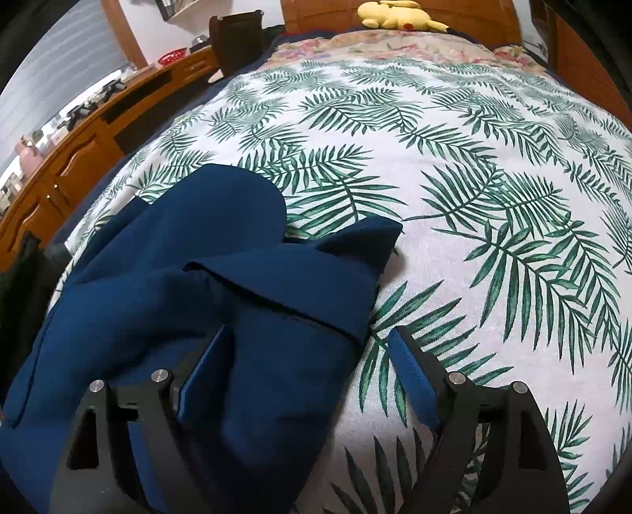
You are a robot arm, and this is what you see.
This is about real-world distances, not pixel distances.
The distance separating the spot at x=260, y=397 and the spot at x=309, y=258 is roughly 7.1 cm.
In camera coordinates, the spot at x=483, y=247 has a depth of 13.0 cm.
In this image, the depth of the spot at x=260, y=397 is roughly 9.3 cm.
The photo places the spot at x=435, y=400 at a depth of 6.2 cm.
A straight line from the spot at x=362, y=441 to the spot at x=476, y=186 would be 19.6 cm long.
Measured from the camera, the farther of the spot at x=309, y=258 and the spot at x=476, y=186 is the spot at x=476, y=186.
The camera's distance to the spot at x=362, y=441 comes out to 8.8 cm.
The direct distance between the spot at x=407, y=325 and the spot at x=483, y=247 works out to 7.8 cm.
